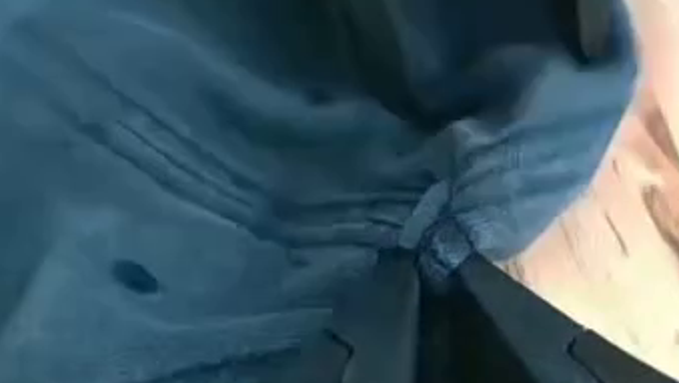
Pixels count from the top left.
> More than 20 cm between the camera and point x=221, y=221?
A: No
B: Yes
A
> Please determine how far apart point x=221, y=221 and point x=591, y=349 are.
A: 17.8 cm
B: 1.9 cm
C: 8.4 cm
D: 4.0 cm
C
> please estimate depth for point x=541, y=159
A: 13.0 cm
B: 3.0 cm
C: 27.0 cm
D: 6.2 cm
A
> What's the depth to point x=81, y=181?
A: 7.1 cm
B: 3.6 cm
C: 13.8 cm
C
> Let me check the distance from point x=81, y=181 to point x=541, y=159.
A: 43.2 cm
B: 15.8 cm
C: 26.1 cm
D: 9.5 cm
D
